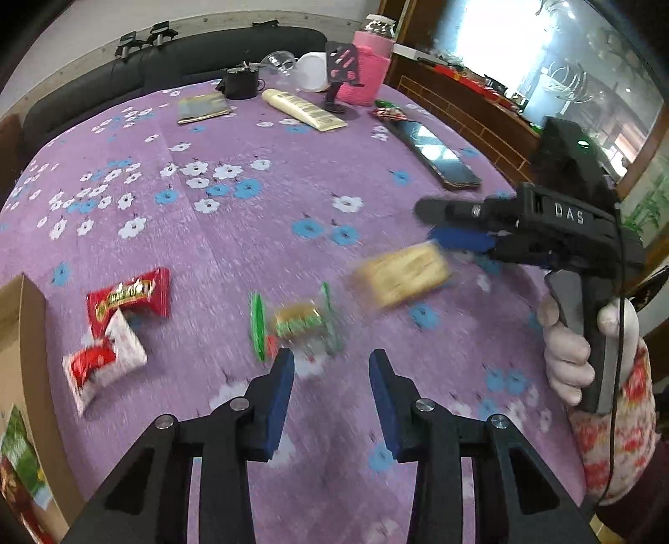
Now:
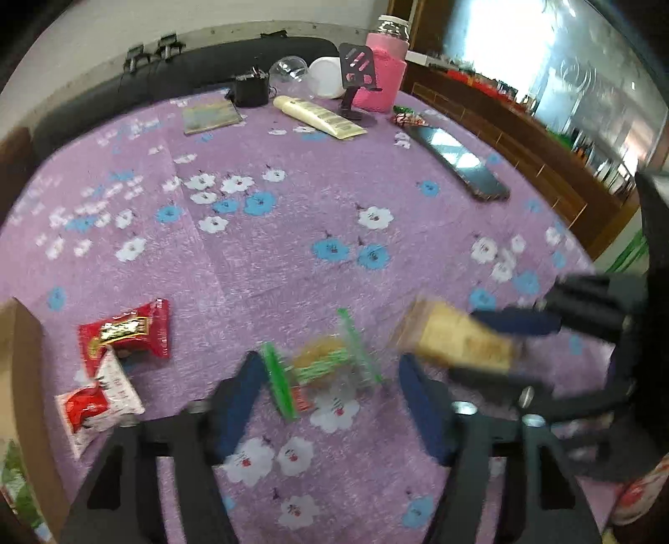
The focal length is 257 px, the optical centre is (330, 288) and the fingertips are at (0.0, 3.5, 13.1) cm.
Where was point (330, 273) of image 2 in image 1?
[307, 247]
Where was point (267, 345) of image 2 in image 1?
[252, 304]
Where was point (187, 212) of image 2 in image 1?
[183, 195]
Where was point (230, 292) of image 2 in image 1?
[221, 262]
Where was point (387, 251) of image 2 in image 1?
[357, 231]
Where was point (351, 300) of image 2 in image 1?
[323, 269]
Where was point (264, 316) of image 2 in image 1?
[250, 281]
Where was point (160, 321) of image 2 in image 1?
[161, 285]
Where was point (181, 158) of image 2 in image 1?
[176, 146]
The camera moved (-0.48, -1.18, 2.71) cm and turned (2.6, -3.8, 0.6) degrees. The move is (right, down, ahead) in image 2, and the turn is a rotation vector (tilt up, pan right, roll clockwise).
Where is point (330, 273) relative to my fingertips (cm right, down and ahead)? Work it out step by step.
In image 1: (307, 247)
Lens distortion: small
With the camera's turn undone = (307, 247) rotated by (-2.6, 3.8, -0.6) degrees = (324, 259)
Shift in y = 259 - 273 = -14 px
Pixels from centre = 259 - 288 = -29 px
Depth = (focal length * move down - pixels from centre * move ahead) / shift = (257 * (-1.18) - (-29) * 2.71) / (-14) = (-303.26 - (-78.59)) / (-14) = -224.67 / (-14) = 16.0 cm
Right of the camera = (x - centre x) * depth / focal length = (330 - 330) * 16.0 / 257 = 0.0 cm
Down from the camera = (y - centre y) * depth / focal length = (273 - 288) * 16.0 / 257 = -0.9 cm
Offset = (right, down, depth) - fingertips = (0.0, -0.9, 16.0) - (0.0, 3.5, 13.1) = (0.0, -4.4, 2.9) cm
Between the fingers? no
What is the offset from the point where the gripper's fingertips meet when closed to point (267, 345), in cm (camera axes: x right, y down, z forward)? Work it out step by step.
In image 1: (252, 304)
Lens distortion: too large to triangulate
Depth ≈ 12.5 cm
Right of the camera ≈ -3.2 cm
Down from the camera ≈ 2.9 cm
Offset = (right, down, depth) - fingertips = (-3.2, 2.9, 12.5) - (0.0, 3.5, 13.1) = (-3.2, -0.6, -0.6) cm
Between the fingers? maybe
